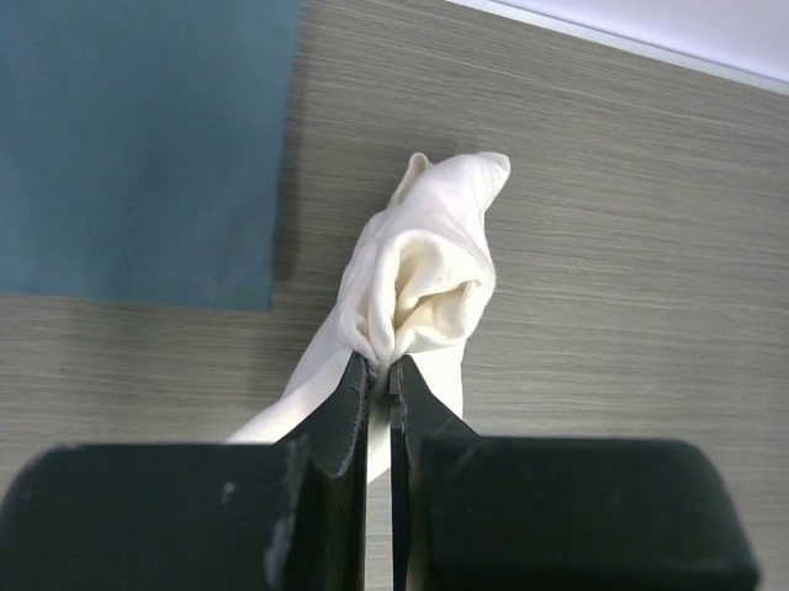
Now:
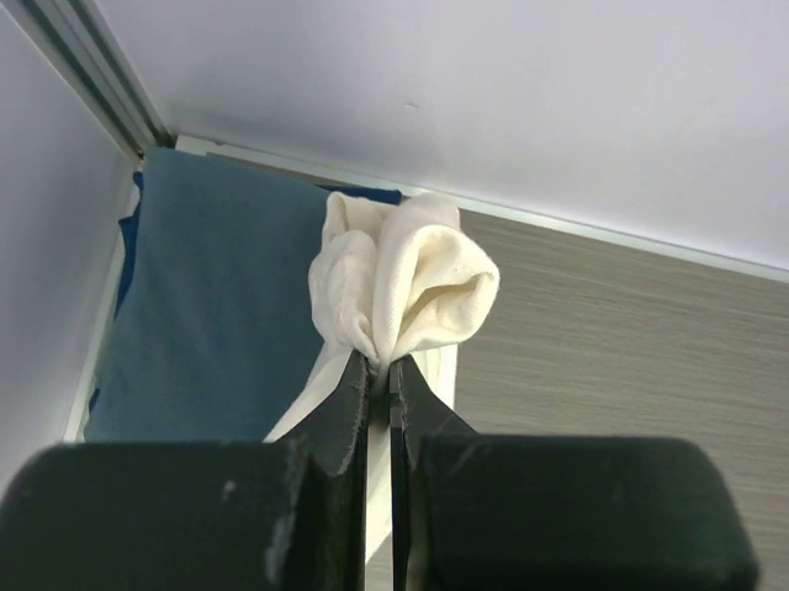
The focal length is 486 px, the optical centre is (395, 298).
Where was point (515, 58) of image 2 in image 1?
out of view
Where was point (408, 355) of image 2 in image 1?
moved
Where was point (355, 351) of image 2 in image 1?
moved
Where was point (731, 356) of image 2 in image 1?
[648, 163]
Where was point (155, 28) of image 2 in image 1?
out of view
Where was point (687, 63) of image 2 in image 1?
out of view
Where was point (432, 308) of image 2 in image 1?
moved
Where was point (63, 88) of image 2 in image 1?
out of view
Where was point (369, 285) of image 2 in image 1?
moved
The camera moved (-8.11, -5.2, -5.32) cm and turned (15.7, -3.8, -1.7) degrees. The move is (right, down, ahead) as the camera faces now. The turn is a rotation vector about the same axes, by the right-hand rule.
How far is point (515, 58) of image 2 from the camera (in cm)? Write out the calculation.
Match in image 1: out of view, so can't triangulate
Estimated depth ≈ 26.7 cm
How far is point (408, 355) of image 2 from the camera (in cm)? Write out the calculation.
Match in image 1: it moved, so can't triangulate
Estimated depth ≈ 13.5 cm
